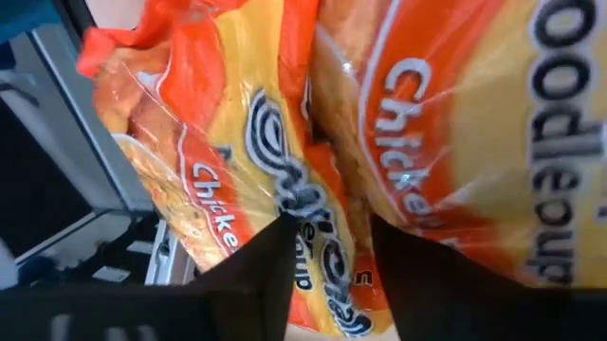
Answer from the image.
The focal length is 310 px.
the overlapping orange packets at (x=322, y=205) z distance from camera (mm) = 87
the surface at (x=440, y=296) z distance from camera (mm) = 63
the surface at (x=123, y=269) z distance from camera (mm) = 296
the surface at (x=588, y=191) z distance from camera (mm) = 68
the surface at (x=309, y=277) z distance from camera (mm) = 102
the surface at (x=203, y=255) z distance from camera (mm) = 132
